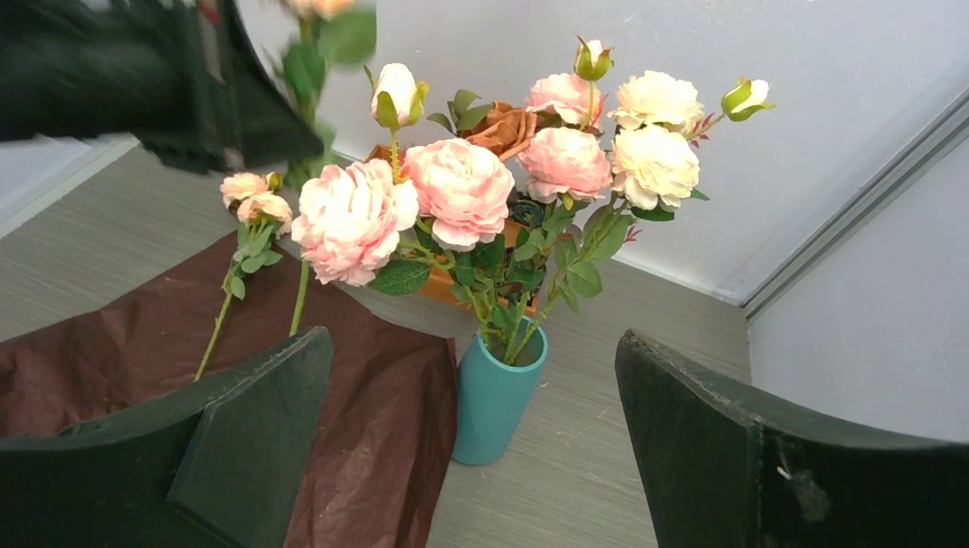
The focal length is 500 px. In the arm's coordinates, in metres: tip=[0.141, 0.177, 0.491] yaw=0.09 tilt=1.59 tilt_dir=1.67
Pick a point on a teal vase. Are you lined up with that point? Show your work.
Teal vase: pixel (496, 385)
Spot straight below the gripper: below the picture
Gap right in the picture ≈ 0.078 m
Gap up in the picture ≈ 0.153 m
Picture right, in the arm's axes = (cos(yaw), sin(yaw)) = (cos(0.09), sin(0.09)) = (0.996, 0.090)
Picture up, in the arm's axes = (-sin(yaw), cos(yaw)) = (-0.090, 0.996)
Move = gap right * picture right + gap up * picture up = 0.078 * (0.996, 0.090) + 0.153 * (-0.090, 0.996) = (0.064, 0.159) m
Goal = tip + move = (0.141, 0.177) + (0.064, 0.159) = (0.205, 0.336) m
Length of the move = sqrt(0.064^2 + 0.159^2) = 0.171 m
Lined up (within 0.02 m)? 0.171 >= 0.02, so no
